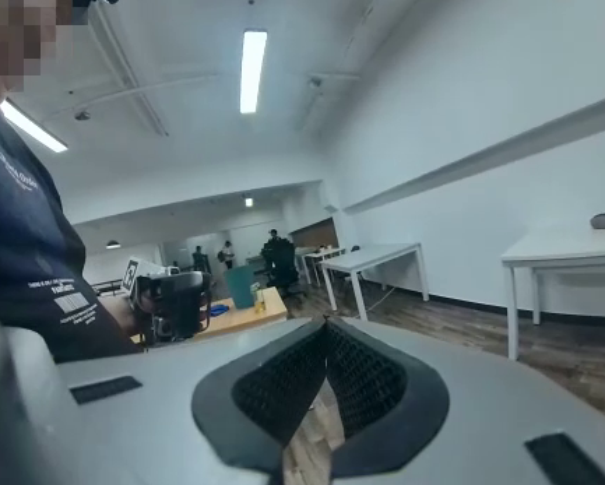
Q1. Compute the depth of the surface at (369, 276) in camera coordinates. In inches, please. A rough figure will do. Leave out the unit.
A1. 155

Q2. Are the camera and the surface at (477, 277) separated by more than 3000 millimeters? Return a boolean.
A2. false

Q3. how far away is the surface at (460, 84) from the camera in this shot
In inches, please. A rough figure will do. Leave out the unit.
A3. 48

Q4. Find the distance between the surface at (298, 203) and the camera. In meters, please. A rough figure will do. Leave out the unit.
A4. 6.11

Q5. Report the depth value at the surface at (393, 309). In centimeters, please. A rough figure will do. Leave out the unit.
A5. 261

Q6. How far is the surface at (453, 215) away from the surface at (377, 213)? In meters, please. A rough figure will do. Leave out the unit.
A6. 1.36

